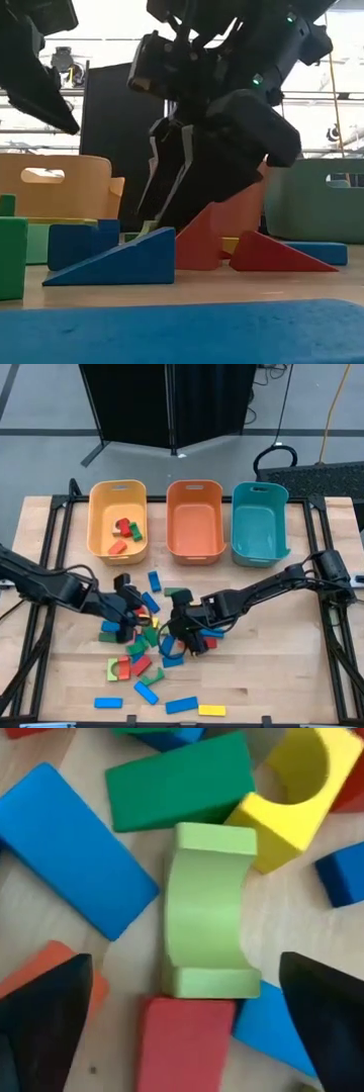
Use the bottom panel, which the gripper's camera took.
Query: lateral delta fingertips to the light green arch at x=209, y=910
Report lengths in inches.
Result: Right 0.4 in.
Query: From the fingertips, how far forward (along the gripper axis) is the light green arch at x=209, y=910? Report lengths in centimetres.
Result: 2.4 cm.
